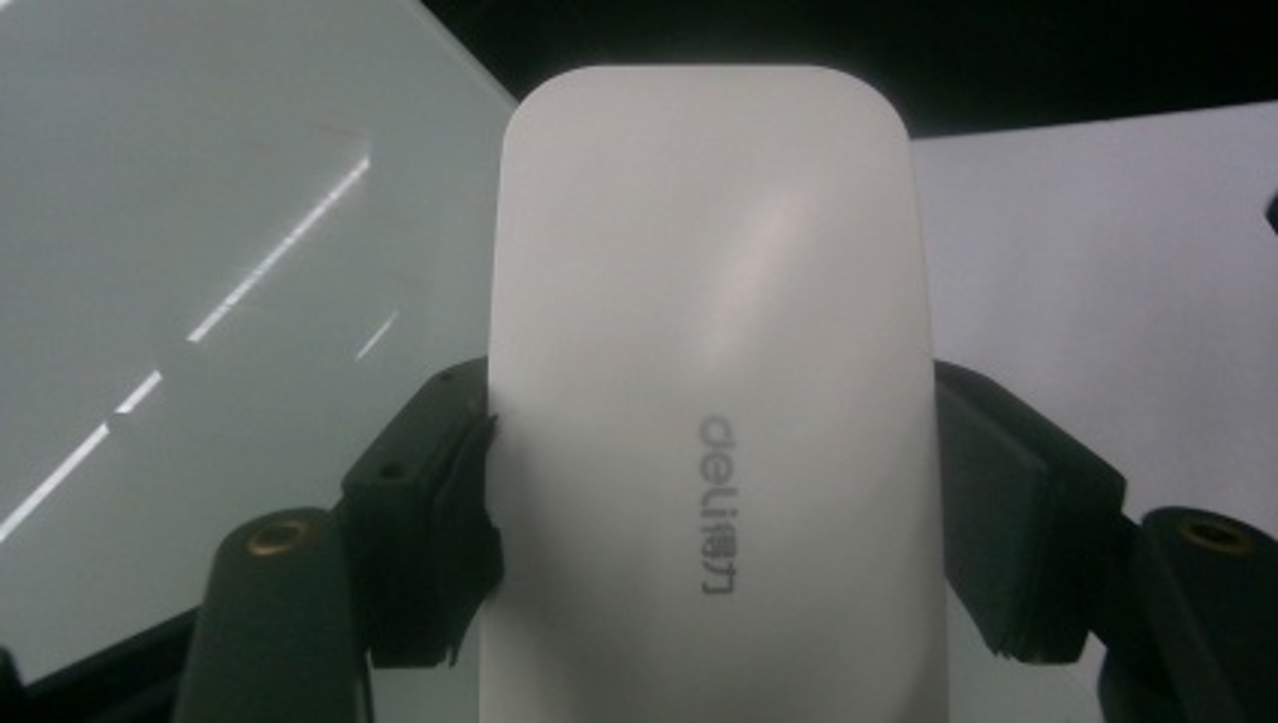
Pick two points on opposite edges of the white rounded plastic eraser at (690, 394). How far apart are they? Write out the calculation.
Physical size ≈ 6.0 cm
Endpoints: (492, 394), (932, 394)
Size in pixels = 932 - 492 = 440 px
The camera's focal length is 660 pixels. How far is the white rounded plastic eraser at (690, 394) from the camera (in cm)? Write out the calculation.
Depth = focal length * physical size / size in pixels = 660 * 6.0 / 440 = 9.0 cm
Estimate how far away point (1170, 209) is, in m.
0.30
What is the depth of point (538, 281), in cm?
9.0
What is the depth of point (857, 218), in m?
0.09
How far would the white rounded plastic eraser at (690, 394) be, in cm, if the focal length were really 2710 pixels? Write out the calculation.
Depth = focal length * physical size / size in pixels = 2710 * 6.0 / 440 = 37.0 cm
